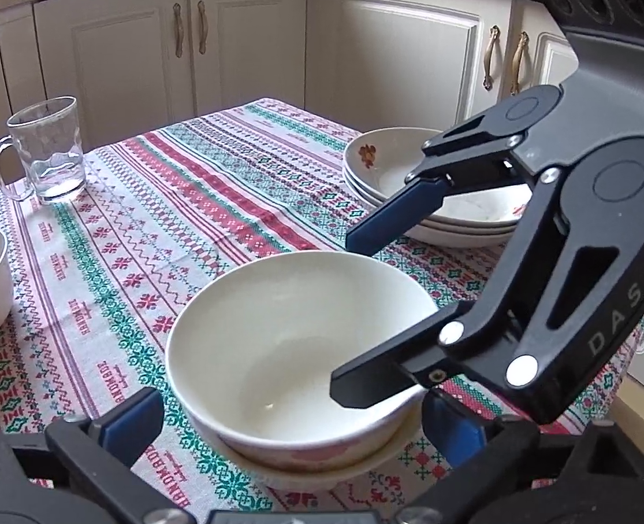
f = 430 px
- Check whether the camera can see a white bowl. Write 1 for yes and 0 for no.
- 1
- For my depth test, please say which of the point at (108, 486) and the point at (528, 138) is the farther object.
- the point at (528, 138)
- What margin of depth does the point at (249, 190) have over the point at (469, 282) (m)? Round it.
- 0.10 metres
